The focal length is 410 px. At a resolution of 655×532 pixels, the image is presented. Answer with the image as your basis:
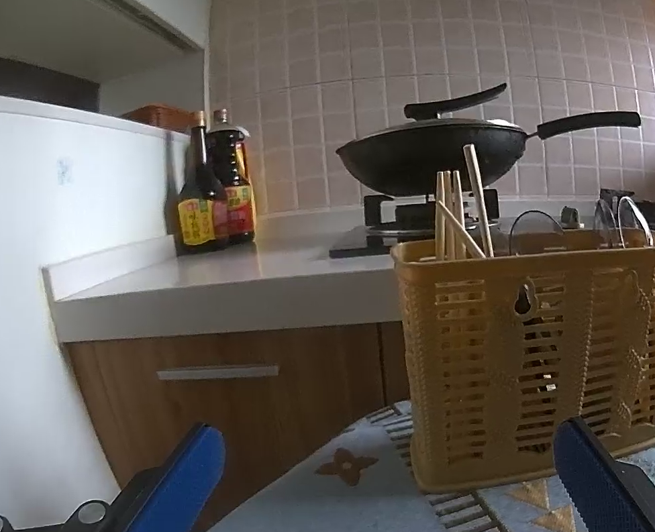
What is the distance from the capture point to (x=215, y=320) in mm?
398

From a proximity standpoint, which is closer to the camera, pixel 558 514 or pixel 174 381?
pixel 558 514

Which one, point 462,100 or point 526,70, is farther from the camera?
point 526,70

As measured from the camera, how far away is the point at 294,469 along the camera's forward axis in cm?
26.8

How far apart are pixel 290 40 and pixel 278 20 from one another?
72 mm

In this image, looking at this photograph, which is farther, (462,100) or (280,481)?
(462,100)

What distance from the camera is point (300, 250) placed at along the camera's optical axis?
1.892 feet

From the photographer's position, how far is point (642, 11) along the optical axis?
743 mm

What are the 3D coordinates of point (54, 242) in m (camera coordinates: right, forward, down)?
(-0.358, 0.453, -0.041)

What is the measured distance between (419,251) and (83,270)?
1.517 feet

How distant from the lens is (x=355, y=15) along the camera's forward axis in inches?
34.65

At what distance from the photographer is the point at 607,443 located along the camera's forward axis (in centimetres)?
20.2

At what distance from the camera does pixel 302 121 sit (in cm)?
94.0

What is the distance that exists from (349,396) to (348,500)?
0.184 m

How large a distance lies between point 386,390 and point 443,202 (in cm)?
22.9

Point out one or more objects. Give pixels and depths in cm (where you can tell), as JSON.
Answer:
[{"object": "black wok", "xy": [437, 155], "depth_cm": 54.0}, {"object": "white counter", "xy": [228, 275]}, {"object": "tan plastic utensil basket", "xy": [543, 361], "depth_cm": 19.7}, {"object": "white wall", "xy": [21, 282]}]

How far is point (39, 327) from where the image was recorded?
16.16 inches

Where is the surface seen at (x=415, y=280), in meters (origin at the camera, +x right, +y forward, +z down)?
(0.042, 0.197, 0.007)
